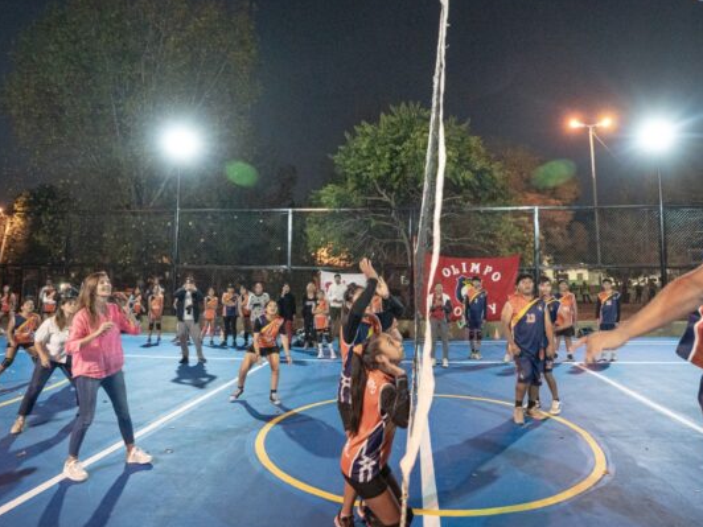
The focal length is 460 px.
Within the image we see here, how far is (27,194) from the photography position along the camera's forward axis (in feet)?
144

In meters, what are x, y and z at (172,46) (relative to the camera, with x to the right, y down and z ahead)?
(-8.37, -10.21, 21.67)

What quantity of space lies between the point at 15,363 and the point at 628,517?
1403cm

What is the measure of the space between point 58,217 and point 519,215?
22.3m

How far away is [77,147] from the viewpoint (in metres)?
21.7

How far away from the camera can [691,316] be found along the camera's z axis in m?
2.26

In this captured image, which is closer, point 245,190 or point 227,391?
point 227,391

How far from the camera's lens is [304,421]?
7308 mm

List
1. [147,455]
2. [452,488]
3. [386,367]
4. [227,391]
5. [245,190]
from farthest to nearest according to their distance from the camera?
[245,190] > [227,391] > [147,455] > [452,488] > [386,367]

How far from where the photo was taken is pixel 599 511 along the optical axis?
436 centimetres

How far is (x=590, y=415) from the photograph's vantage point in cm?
744

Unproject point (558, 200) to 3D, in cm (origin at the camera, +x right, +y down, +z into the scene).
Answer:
(1608, -493, 3467)

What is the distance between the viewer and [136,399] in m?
8.87

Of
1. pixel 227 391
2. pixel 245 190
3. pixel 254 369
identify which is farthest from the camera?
pixel 245 190

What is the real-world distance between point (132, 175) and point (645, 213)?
22.1 m

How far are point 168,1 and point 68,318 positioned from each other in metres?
20.1

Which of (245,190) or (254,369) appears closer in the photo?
(254,369)

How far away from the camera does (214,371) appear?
1151cm

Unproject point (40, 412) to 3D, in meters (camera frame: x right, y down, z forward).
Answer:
(-5.08, 2.43, 7.97)

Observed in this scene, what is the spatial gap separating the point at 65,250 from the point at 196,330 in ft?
33.7

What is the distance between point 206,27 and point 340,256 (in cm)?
1336

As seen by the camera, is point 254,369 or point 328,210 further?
point 328,210

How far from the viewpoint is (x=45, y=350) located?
22.5 feet
